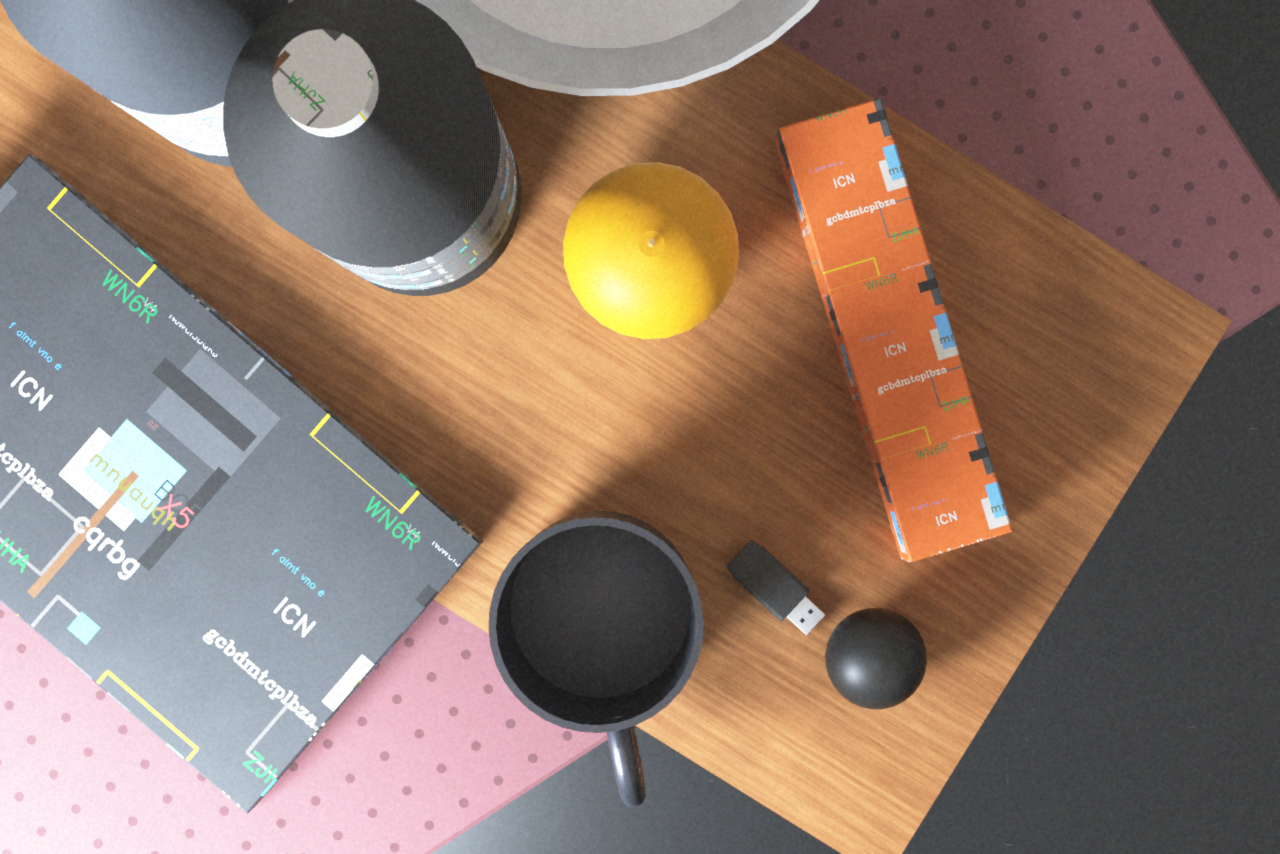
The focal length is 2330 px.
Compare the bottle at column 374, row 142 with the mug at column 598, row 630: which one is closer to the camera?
bottle
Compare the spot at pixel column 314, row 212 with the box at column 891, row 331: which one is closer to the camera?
spot at pixel column 314, row 212
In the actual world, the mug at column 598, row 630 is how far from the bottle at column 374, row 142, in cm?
33.2
